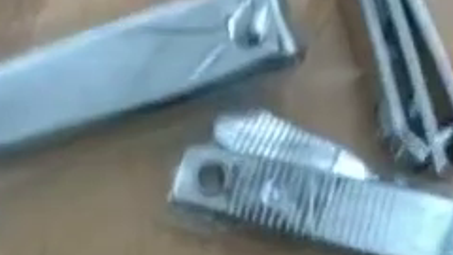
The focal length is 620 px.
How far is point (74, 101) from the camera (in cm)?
10.5
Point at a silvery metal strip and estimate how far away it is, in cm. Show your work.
Location: (210, 38)
Endpoints: (43, 45), (71, 131)
Apparent span = sqrt((71 - 43)^2 + (131 - 45)^2) = 90 px
Physical span ≈ 1.6 cm
Distance = focal length * physical span / apparent span = 620 * 1.6 / 90 = 11.0 cm
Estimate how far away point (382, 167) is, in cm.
11.8
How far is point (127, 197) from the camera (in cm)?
11.2
